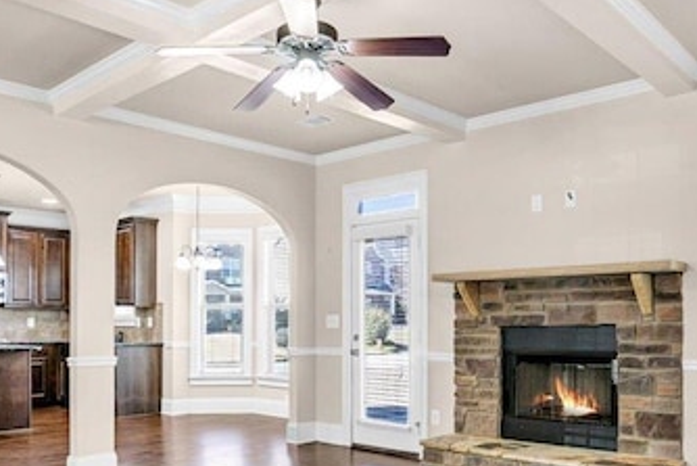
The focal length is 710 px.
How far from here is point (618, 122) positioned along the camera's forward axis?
16.8 ft

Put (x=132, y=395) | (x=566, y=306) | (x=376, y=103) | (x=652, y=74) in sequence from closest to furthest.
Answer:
(x=376, y=103) < (x=652, y=74) < (x=566, y=306) < (x=132, y=395)

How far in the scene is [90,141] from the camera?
5.61m

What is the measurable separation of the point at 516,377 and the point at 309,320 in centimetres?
238

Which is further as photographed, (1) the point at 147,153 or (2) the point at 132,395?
(2) the point at 132,395

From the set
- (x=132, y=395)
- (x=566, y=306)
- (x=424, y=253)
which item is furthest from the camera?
(x=132, y=395)

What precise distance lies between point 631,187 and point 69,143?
4145 mm

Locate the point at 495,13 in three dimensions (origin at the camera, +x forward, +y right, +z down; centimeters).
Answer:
(396, 81, -118)

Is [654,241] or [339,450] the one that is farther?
[339,450]

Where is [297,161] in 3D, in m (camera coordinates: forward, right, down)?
(7.17, -0.50, -0.68)

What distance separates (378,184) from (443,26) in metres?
2.75

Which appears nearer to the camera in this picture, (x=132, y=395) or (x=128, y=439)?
(x=128, y=439)

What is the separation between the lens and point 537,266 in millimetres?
5483

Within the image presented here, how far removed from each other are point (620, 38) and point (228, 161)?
3731 mm

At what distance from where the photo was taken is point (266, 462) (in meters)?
5.91

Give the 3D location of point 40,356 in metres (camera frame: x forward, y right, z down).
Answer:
(10.13, -4.37, 1.78)

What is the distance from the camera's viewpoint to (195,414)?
903 centimetres

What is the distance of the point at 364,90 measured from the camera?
360cm

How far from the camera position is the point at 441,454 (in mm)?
5274

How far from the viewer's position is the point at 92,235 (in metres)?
5.55

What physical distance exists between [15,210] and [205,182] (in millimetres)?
5350

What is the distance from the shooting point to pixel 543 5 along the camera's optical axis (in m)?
3.79

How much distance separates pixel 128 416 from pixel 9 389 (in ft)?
5.46
